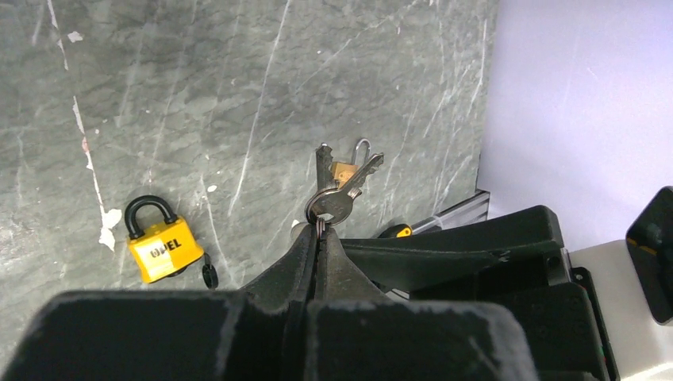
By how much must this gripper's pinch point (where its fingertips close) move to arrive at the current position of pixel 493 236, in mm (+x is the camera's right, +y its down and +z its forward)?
(85, 4, 21)

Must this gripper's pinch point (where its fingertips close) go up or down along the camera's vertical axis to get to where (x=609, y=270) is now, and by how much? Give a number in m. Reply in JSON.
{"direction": "down", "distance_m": 0.018}

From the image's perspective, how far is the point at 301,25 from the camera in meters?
0.327

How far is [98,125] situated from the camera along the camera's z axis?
9.38 inches

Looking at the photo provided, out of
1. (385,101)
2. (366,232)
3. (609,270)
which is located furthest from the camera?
(366,232)

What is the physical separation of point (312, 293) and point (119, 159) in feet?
0.772

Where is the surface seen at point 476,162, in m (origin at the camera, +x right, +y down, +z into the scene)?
(0.267, -0.057, 0.646)

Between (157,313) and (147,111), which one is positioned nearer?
(157,313)

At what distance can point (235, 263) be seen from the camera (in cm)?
34.2

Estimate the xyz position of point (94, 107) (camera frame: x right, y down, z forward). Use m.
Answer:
(-0.167, -0.059, 0.234)

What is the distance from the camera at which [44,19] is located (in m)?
0.208

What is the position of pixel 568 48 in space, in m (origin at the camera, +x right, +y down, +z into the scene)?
(0.381, -0.235, 0.553)

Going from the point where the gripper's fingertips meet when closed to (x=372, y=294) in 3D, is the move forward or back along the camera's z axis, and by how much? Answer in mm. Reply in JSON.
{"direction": "back", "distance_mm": 71}

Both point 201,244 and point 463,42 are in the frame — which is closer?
point 201,244

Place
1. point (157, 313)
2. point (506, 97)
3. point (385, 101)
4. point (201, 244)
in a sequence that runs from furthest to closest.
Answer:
1. point (506, 97)
2. point (385, 101)
3. point (201, 244)
4. point (157, 313)

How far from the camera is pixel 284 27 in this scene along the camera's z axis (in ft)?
1.032

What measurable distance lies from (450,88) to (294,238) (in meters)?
0.343

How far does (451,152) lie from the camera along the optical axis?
57.3 centimetres

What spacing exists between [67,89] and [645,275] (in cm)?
33.6

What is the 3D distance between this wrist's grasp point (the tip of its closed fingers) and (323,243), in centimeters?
3.0

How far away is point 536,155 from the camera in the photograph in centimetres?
62.7

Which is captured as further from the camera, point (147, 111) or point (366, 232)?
point (366, 232)

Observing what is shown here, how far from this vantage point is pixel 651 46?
48.2cm

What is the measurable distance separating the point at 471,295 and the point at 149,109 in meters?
0.255

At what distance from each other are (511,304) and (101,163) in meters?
0.276

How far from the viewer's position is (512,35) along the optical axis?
2.000 feet

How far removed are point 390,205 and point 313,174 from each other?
15.8 cm
